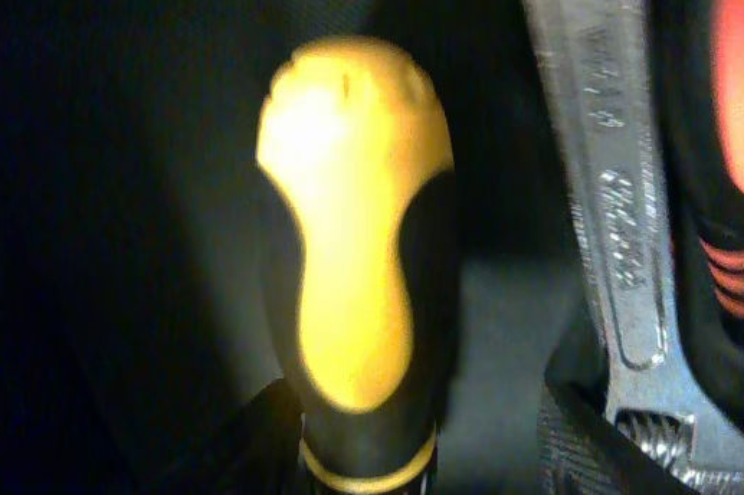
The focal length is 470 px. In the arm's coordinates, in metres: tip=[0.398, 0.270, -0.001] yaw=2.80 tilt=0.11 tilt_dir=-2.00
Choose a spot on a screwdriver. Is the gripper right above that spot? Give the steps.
Screwdriver: at (356, 157)
Where the gripper would land: (416, 405)
Error right in the image ≈ -0.008 m
Error up in the image ≈ 0.053 m
Image right, in the arm's axes = (cos(yaw), sin(yaw)) = (cos(2.80), sin(2.80)) = (-0.942, 0.335)
Image up, in the arm's axes = (-sin(yaw), cos(yaw)) = (-0.335, -0.942)
Move = error right × image right + error up × image up = -0.008 × (-0.942, 0.335) + 0.053 × (-0.335, -0.942) = (-0.010, -0.053) m
Target = tip + move = (0.398, 0.270) + (-0.010, -0.053) = (0.388, 0.217) m
Length of the move = √((-0.010)² + (-0.053)²) = 0.054 m
Lined up (within 0.02 m)? 0.054 ≥ 0.02, so no
